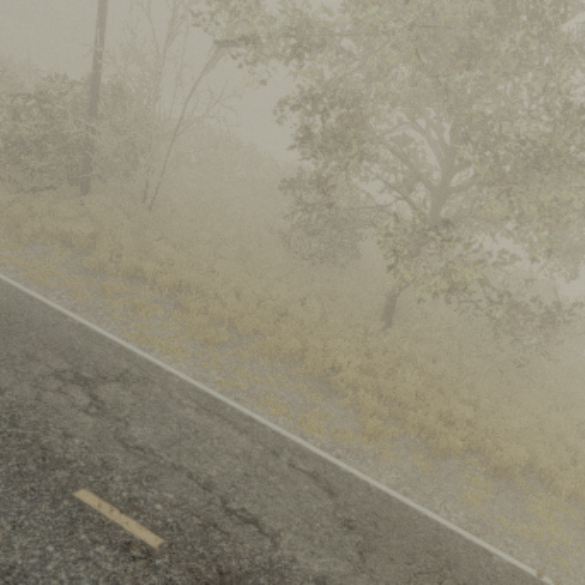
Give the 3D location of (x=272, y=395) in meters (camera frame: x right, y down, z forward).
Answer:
(-0.38, 2.25, 11.60)

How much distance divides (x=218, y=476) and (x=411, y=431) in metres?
4.84

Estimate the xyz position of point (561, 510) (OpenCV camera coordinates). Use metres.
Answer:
(5.61, 4.55, 10.17)

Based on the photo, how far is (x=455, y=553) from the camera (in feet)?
27.4

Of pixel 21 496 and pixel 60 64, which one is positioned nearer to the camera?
pixel 21 496

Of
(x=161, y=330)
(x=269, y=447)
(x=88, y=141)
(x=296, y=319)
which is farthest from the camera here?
(x=88, y=141)

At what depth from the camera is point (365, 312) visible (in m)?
17.5

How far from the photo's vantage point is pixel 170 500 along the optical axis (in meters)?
8.30

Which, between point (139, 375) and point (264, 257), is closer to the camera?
point (139, 375)

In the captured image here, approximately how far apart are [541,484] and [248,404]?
6.68 meters

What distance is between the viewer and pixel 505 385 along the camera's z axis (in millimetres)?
14680

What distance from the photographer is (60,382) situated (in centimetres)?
1054

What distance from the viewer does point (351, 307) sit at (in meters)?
17.3

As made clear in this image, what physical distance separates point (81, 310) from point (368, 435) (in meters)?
7.22

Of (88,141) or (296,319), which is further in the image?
(88,141)

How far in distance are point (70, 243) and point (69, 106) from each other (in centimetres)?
567

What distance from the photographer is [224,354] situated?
13.3 metres

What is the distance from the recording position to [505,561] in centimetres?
841

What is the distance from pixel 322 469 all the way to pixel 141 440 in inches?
124

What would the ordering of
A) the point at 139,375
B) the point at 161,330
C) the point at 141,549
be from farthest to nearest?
the point at 161,330 → the point at 139,375 → the point at 141,549

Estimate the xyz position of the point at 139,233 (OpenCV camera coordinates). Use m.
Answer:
(-4.78, -1.70, 19.41)

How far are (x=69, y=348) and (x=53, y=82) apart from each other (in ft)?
43.8

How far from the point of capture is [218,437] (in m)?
10.0
